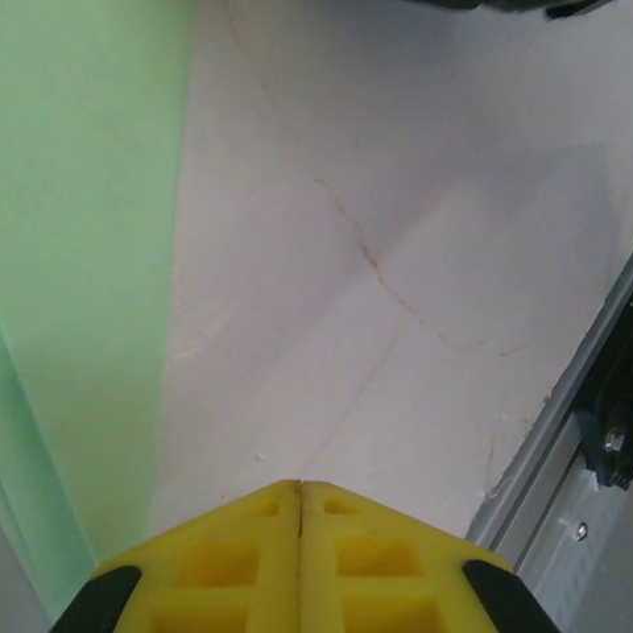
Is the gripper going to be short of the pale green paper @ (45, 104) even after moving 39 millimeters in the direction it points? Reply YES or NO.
NO

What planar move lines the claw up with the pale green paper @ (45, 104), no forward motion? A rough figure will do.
You'd go 42 millimeters to the left and 67 millimeters up.

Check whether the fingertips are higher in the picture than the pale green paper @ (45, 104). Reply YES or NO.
NO.

